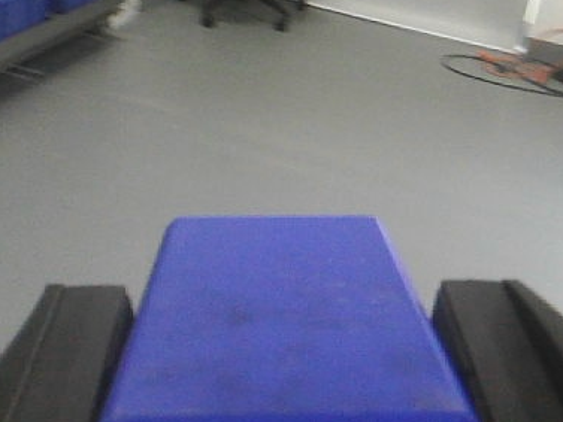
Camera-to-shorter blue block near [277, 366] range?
approx. 9 cm
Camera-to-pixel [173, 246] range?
approx. 12 cm
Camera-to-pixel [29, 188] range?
approx. 199 cm
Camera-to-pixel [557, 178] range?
approx. 234 cm
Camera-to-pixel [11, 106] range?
approx. 240 cm
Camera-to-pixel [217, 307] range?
approx. 10 cm
